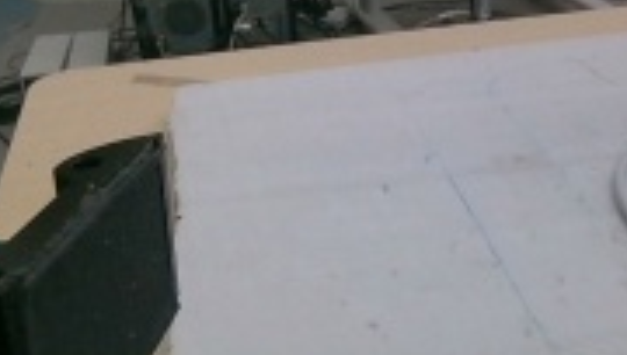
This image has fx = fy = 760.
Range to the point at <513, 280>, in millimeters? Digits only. 309
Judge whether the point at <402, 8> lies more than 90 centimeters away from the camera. Yes.
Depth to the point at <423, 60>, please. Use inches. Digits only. 19.0
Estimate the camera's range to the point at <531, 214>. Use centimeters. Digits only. 34.5
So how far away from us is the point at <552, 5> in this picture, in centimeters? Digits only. 210.4
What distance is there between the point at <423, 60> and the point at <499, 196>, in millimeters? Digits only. 152
